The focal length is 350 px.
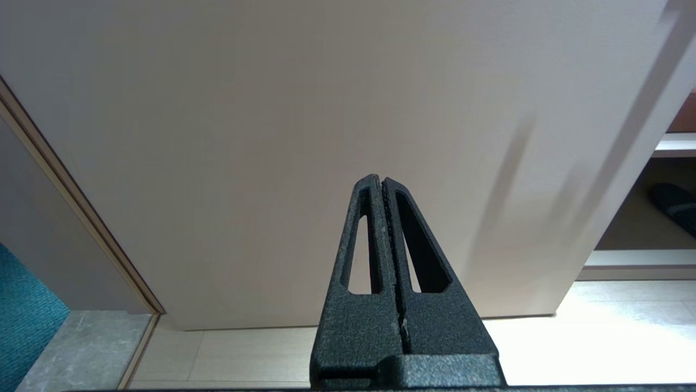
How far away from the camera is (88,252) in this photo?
760 millimetres

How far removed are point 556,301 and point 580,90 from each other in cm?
55.8

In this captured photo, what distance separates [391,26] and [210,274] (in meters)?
0.599

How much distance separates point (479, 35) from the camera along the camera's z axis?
449mm

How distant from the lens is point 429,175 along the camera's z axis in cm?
59.1

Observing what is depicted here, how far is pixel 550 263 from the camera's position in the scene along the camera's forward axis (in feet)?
2.460

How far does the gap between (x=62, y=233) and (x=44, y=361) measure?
1.228 ft

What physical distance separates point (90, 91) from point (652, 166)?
152.4cm

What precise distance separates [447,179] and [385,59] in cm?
23.4

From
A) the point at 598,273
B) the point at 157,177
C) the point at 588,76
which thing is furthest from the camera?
the point at 598,273

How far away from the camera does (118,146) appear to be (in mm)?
551

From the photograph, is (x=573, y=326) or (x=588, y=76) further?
(x=573, y=326)

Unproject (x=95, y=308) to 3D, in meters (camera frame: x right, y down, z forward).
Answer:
(-0.667, 0.280, 0.933)

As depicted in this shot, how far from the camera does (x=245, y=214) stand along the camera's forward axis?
0.645 meters

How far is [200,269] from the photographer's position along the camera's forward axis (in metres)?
0.745

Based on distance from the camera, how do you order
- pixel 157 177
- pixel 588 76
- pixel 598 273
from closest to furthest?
pixel 588 76 → pixel 157 177 → pixel 598 273

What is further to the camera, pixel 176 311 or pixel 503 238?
pixel 176 311

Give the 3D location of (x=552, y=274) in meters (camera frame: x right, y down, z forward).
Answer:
(0.451, 0.156, 0.773)

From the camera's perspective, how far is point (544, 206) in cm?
64.2

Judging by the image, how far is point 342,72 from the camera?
0.478m

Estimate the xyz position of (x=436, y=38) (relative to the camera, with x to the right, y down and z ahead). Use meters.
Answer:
(0.115, -0.212, 0.451)

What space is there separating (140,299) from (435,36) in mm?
872

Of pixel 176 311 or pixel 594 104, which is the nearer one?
pixel 594 104
